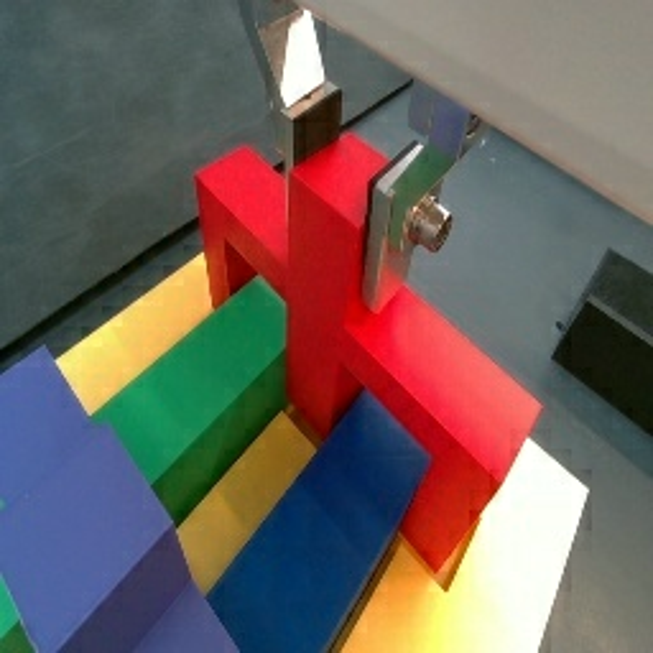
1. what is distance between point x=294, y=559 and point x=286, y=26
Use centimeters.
12.8 cm
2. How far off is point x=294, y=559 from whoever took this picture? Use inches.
5.4 in
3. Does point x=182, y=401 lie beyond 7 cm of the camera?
Yes
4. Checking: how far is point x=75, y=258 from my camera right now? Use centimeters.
28.7 cm
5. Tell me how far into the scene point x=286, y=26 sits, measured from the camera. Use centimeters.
11.6 cm
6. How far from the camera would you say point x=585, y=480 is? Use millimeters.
256 mm
